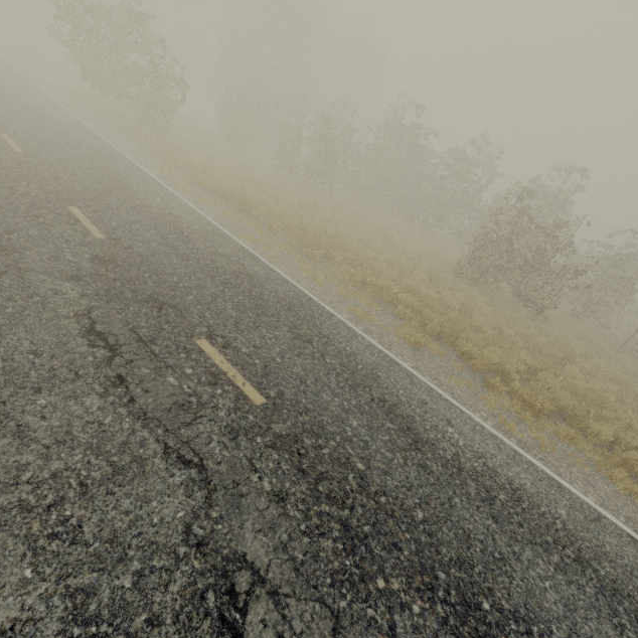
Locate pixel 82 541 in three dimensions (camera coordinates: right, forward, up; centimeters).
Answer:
(-193, 263, -182)

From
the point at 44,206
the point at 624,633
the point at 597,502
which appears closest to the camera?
the point at 624,633

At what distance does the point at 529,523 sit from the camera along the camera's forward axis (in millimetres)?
4509

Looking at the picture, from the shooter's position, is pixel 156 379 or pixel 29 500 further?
pixel 156 379

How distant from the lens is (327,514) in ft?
11.5

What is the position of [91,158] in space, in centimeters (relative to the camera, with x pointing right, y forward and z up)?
(-729, 1032, 514)

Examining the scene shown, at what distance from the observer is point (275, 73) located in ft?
86.2

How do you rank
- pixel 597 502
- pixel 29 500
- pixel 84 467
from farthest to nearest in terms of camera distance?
pixel 597 502 → pixel 84 467 → pixel 29 500

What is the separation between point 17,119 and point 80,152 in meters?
2.70

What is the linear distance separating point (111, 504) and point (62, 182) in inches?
332

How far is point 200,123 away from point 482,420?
110ft

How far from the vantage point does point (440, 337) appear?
947 centimetres

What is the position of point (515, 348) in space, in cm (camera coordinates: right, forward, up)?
(651, 1064, -98)

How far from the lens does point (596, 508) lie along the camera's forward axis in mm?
5441

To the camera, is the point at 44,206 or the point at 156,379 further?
the point at 44,206

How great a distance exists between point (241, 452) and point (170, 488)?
31.9 inches

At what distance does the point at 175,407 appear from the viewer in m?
3.93

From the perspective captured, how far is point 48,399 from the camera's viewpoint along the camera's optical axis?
3.47 m

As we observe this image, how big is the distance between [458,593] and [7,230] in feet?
27.6

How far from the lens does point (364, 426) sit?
486 cm

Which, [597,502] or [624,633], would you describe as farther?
[597,502]

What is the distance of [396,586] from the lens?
10.4 ft

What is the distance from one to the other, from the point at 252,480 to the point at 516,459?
483 centimetres
